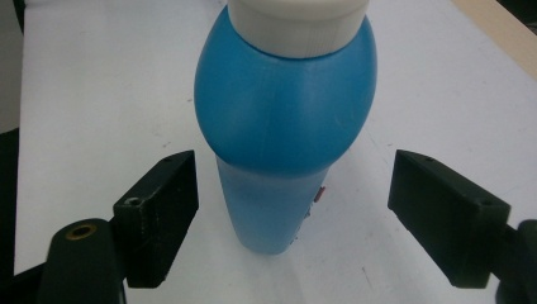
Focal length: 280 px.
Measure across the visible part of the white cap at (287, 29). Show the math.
Real size ≈ 2.8 cm
Edges: (234, 29), (357, 29)
Size in the image = 357 − 234 = 123 px
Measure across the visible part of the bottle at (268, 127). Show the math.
Real size ≈ 4.3 cm
Edges: (200, 127), (361, 127)
Size in the image = 361 − 200 = 161 px
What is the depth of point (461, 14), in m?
0.338
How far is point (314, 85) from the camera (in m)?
0.064
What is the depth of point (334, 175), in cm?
23.8
